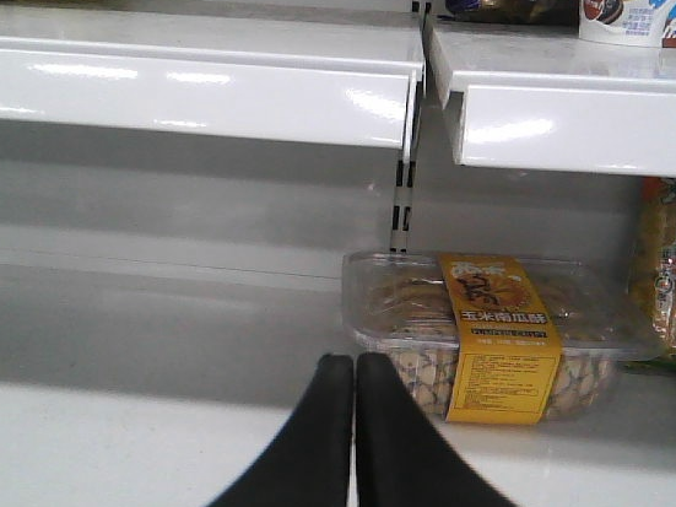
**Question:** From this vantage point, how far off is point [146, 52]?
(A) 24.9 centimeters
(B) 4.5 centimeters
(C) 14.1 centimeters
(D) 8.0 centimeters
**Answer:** (A)

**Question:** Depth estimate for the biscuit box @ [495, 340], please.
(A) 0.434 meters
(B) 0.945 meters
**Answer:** (A)

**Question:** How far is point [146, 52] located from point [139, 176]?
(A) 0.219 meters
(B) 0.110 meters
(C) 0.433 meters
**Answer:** (C)

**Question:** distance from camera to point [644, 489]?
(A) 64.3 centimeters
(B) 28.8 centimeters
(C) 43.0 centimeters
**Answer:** (C)

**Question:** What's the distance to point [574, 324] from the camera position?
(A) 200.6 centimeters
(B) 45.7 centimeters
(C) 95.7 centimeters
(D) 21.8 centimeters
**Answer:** (B)

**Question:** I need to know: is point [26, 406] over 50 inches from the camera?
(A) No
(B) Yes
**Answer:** (A)

